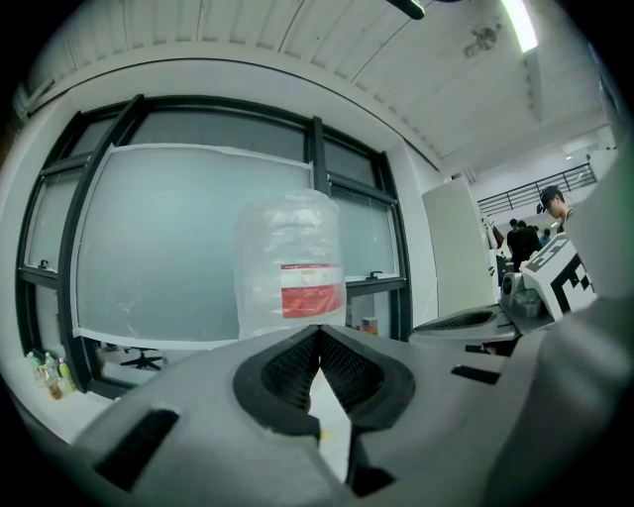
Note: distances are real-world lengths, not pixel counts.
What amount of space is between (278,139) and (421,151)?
1.85 m

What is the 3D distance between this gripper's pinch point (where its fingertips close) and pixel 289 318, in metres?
0.15

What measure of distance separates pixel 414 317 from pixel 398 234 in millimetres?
807

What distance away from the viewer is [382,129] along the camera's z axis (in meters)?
1.22

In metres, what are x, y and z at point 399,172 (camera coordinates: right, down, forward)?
(0.885, -0.867, 1.384)

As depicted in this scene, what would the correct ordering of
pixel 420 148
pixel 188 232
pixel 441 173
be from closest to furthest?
pixel 188 232 → pixel 420 148 → pixel 441 173

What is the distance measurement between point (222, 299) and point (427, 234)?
5.187 feet

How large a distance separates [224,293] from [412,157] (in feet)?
6.92

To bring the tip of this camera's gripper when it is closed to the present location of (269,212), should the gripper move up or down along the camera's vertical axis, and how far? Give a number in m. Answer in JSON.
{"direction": "up", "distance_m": 0.127}

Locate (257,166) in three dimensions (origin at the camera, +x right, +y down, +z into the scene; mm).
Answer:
(-401, -571, 871)

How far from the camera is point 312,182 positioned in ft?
3.35

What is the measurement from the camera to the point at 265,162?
0.91 meters

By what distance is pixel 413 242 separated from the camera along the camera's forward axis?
1264mm

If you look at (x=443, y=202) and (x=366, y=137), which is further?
(x=366, y=137)

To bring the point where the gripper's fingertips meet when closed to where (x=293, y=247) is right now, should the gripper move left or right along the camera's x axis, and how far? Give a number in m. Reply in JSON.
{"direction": "left", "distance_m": 0.051}

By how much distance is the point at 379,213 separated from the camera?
136.1cm

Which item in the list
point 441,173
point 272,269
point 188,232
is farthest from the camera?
point 441,173

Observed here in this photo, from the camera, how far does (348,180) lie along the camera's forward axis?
1098 mm

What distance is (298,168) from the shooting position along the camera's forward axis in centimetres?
102.4

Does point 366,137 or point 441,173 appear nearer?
point 366,137

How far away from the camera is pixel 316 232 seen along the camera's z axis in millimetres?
287

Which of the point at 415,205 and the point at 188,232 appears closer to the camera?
the point at 188,232

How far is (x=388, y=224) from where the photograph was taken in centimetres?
140.7

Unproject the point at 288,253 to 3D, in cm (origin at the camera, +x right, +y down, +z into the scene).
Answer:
(-5.1, 0.0, 26.0)

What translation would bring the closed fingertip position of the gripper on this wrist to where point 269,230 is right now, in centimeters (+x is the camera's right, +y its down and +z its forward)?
(-9.3, -9.4, 14.7)

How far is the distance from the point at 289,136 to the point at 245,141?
0.41 m

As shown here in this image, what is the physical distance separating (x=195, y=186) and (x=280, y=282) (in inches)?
34.39
